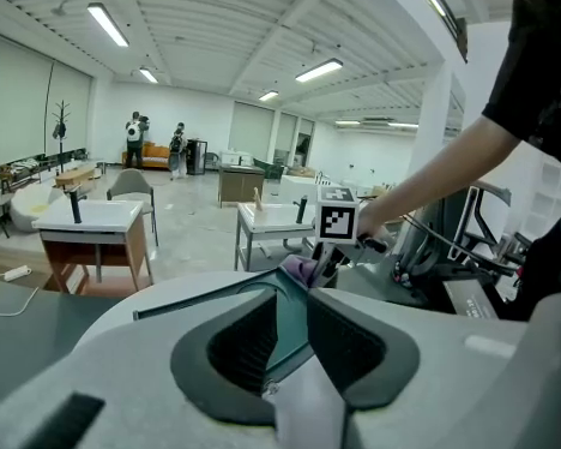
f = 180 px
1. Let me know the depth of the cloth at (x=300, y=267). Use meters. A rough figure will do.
0.3m
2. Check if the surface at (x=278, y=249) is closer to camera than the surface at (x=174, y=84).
yes
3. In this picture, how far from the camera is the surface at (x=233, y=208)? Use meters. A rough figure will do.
3.3m
